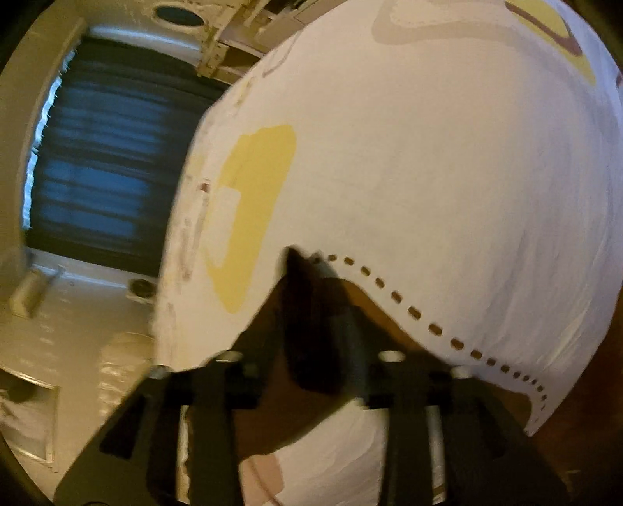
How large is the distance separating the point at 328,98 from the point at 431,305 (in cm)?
15.7

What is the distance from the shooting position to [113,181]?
2019mm

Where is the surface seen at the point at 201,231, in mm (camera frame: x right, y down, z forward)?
(-202, -38, 405)

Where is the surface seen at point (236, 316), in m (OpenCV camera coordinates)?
(-0.069, 0.059, 0.209)

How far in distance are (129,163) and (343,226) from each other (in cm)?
305.2

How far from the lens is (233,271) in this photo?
0.759ft

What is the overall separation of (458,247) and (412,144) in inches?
2.02

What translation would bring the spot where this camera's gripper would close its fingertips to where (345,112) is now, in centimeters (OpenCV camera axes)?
(2.1, -12.8, 0.7)

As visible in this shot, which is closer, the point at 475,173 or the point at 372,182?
the point at 475,173

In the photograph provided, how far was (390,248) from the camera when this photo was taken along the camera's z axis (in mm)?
97

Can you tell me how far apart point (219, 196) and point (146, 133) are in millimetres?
2748

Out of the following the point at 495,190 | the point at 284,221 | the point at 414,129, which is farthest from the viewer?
the point at 284,221

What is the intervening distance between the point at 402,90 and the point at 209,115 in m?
1.12

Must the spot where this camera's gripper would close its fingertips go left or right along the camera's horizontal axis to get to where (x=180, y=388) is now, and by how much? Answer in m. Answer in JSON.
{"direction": "left", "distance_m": 0.047}

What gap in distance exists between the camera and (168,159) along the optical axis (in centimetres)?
226.8

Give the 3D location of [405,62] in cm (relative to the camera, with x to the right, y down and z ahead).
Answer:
(5.5, -11.1, 9.9)

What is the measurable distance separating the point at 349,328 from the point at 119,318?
111.54 inches

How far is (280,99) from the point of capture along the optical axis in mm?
225

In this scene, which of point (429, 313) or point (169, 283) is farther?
point (169, 283)

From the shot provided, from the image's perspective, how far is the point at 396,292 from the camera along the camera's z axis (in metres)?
0.09

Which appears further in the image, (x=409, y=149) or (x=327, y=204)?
(x=327, y=204)

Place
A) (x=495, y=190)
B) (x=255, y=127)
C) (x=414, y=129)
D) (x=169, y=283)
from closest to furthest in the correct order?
(x=495, y=190) < (x=414, y=129) < (x=255, y=127) < (x=169, y=283)

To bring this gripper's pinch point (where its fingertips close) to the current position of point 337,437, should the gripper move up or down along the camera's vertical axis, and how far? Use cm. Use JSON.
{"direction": "down", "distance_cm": 6.0}

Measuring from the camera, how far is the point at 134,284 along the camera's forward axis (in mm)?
2328

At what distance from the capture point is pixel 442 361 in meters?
0.07

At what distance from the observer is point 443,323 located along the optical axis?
0.07 m

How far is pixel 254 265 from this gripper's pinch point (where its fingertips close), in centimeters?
8.6
